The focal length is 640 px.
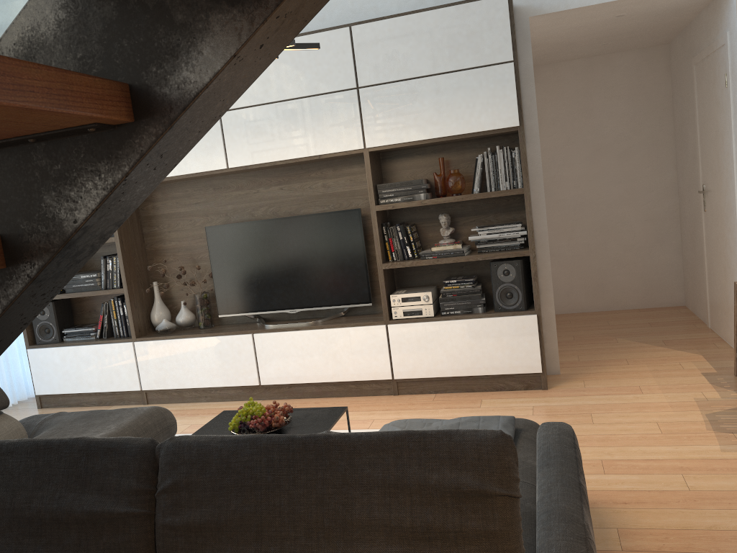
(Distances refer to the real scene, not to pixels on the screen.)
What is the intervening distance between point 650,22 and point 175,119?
4881mm

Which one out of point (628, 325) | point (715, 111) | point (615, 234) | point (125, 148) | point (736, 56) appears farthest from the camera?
point (615, 234)

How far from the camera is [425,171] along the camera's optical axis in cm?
445

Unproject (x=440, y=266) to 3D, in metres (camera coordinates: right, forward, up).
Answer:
(0.51, 4.52, 0.07)

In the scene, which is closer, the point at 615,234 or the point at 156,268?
the point at 156,268

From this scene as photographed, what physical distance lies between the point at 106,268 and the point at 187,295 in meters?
0.67

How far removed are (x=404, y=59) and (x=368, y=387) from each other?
86.7 inches

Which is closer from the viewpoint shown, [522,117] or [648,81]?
[522,117]

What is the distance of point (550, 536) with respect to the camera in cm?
129

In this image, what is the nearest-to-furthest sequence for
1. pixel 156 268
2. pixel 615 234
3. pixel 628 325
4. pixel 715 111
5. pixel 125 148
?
pixel 125 148 < pixel 715 111 < pixel 156 268 < pixel 628 325 < pixel 615 234

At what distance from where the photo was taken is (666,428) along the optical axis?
10.9 ft

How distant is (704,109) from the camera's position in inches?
186

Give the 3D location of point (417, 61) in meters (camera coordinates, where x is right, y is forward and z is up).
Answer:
(0.31, 4.02, 1.35)

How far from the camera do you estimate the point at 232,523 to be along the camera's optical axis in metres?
1.09

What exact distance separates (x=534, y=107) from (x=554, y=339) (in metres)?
1.57

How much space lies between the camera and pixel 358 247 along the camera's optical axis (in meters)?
4.51

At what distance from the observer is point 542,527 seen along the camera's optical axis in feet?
4.42

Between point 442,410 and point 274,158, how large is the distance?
2017 millimetres

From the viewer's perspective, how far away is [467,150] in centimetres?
435

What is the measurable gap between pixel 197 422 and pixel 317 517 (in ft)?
11.6

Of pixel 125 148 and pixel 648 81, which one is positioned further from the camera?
pixel 648 81

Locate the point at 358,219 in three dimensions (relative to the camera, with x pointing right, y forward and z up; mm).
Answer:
(-68, 4478, 401)

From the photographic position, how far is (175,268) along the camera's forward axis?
506 centimetres
